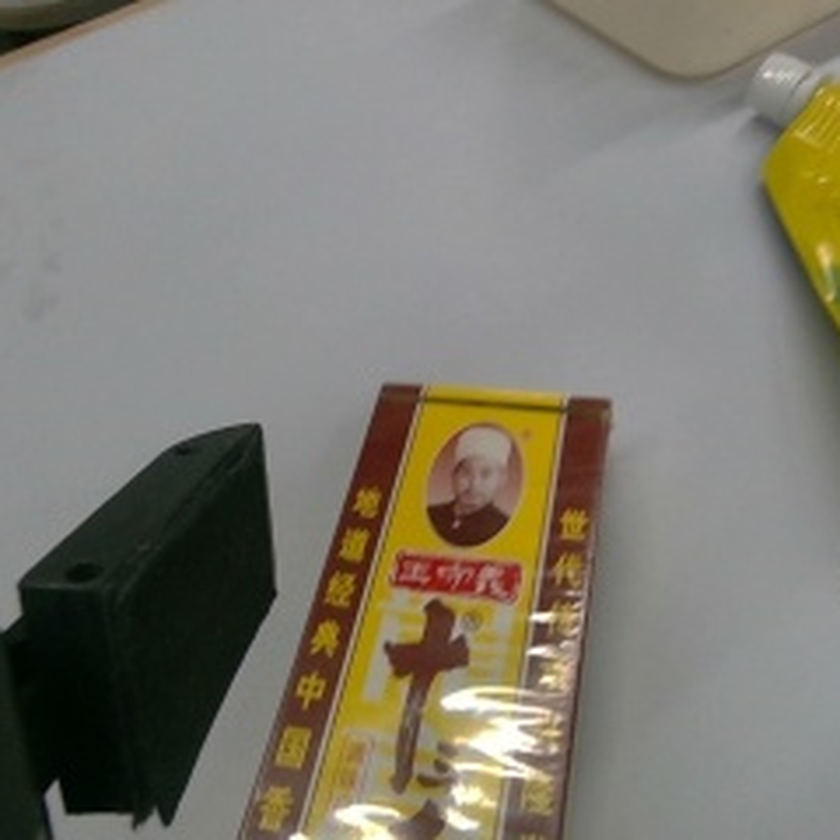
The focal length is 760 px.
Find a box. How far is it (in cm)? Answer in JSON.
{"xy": [418, 747], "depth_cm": 14.3}
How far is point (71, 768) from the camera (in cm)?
6.8
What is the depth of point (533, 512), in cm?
16.9
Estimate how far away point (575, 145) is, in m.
0.278
